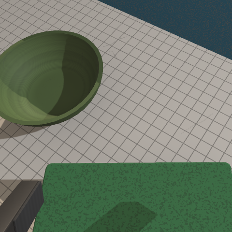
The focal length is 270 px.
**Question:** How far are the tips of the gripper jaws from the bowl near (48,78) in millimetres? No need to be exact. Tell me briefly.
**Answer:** Estimated at 161 mm.

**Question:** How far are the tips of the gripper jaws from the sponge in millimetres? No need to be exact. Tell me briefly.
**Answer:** Estimated at 39 mm.

